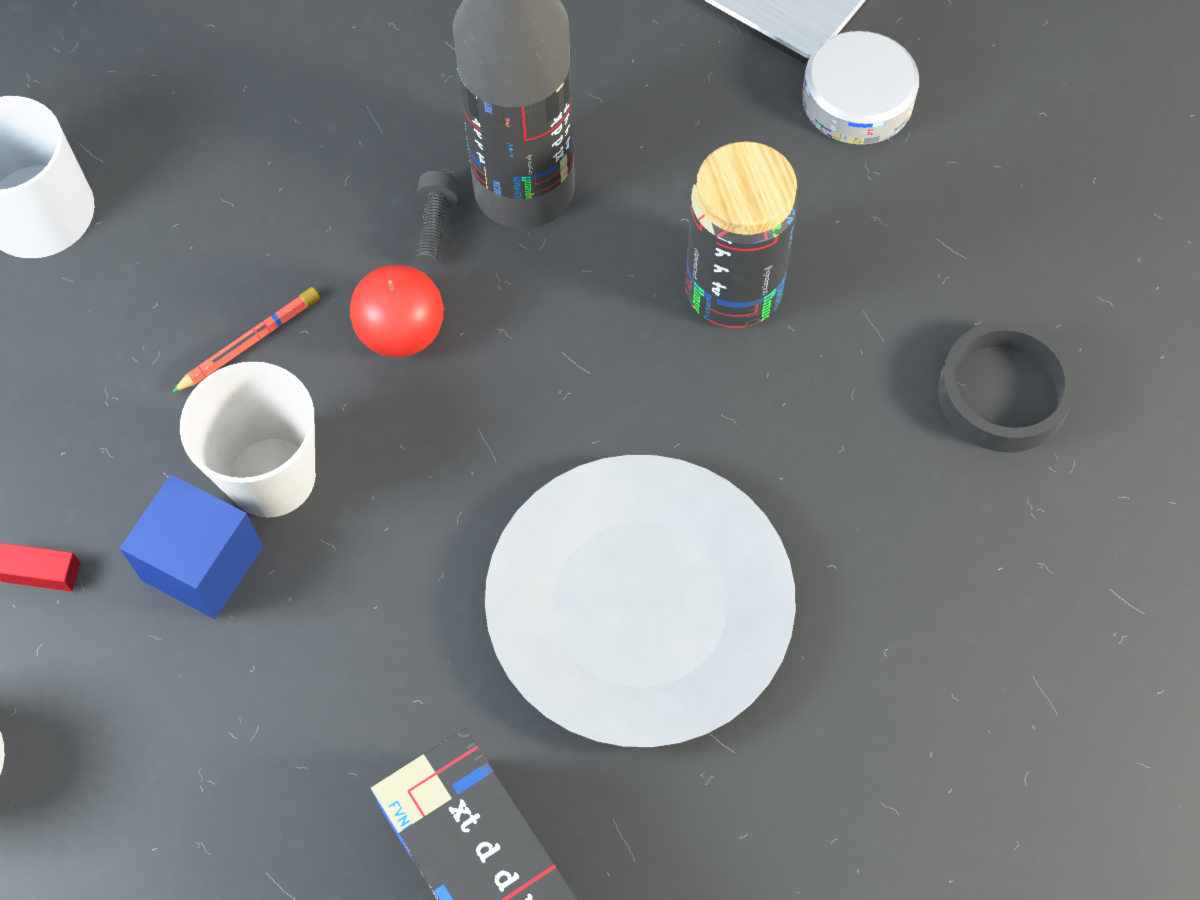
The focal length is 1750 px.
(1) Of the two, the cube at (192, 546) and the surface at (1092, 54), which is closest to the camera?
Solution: The cube at (192, 546).
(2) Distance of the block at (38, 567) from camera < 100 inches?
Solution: Yes.
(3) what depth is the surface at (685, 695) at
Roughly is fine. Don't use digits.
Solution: Forty-five inches.
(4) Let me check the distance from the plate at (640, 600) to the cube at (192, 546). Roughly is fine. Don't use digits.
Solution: Twelve inches.
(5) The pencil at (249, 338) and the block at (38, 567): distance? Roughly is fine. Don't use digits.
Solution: Nine inches.
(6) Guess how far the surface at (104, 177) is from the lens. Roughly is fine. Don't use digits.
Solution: Fifty-two inches.
